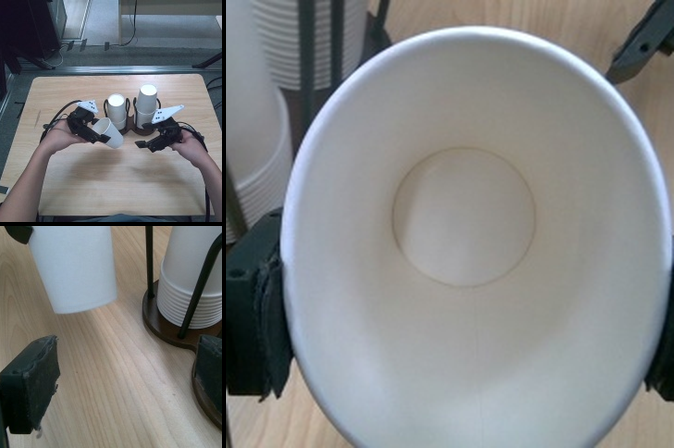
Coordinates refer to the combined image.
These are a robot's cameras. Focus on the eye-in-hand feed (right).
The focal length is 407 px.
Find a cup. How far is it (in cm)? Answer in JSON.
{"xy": [469, 243], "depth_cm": 14.0}
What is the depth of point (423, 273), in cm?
14.4
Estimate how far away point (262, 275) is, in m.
0.070
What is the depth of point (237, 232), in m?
0.157
